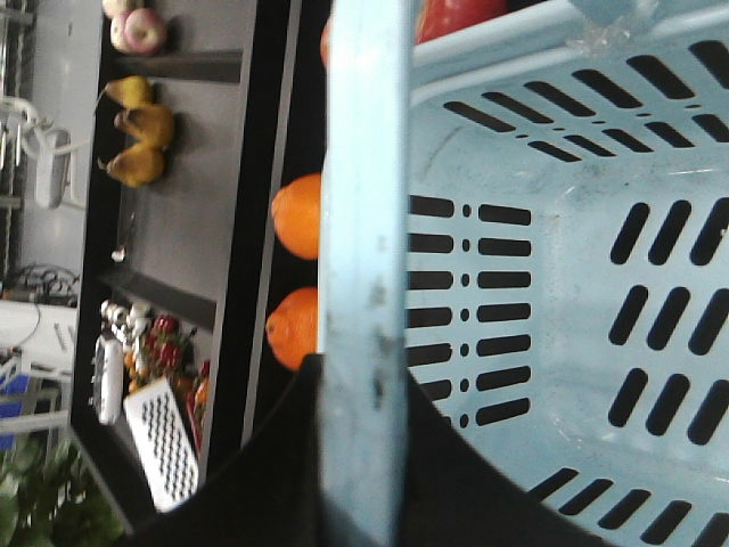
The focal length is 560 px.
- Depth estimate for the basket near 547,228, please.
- Looks like 31.6 cm.
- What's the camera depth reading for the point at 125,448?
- I'd say 118.3 cm.
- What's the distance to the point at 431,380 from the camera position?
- 30.4 cm from the camera.
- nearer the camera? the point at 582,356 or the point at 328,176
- The point at 328,176 is closest.
